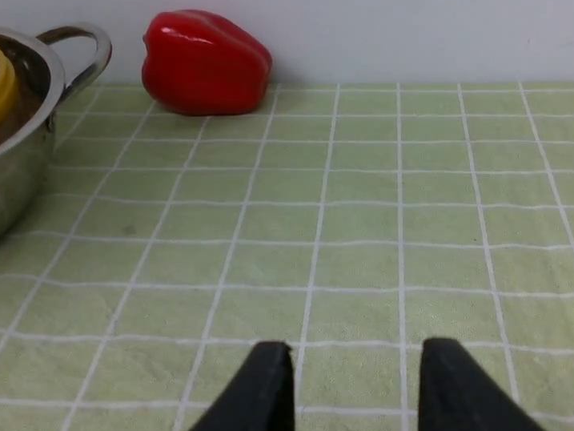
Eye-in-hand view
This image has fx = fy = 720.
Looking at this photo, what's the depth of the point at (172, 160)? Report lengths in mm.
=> 509 millimetres
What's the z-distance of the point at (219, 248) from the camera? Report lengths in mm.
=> 418 millimetres
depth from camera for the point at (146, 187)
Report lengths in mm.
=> 481 millimetres
